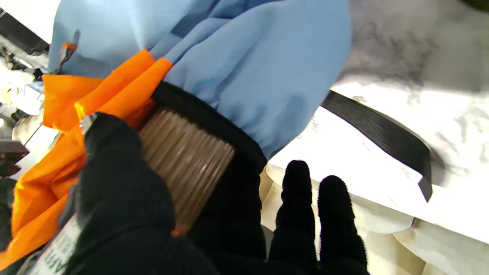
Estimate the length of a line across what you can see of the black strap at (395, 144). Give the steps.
Actual size ≈ 11.8 cm
Endpoints: (341, 94), (431, 177)
Apparent size = √((431 − 341)² + (177 − 94)²) = 122 px
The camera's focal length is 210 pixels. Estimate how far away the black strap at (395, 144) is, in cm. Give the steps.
Depth = focal length × actual size / apparent size = 210 × 11.8 / 122 = 20.3 cm
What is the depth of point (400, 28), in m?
0.121
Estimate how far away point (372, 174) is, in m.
0.294
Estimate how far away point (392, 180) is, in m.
0.280
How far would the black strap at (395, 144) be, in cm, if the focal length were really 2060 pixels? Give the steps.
Depth = focal length × actual size / apparent size = 2060 × 11.8 / 122 = 199.2 cm
